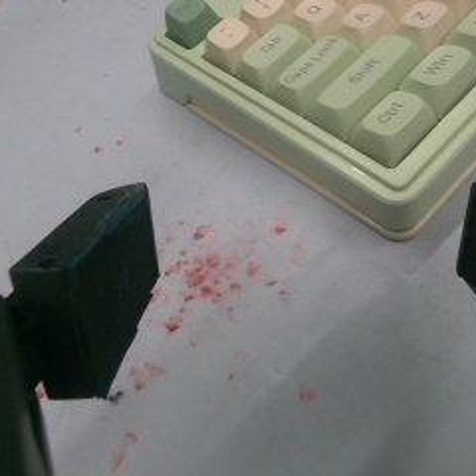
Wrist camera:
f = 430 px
In this image, the depth of the keyboard at [373, 92] is roughly 0.14 m.
The span of the Ctrl key at [401, 119] along its longest direction is 0.02 m.
The depth of the Ctrl key at [401, 119] is 0.13 m.
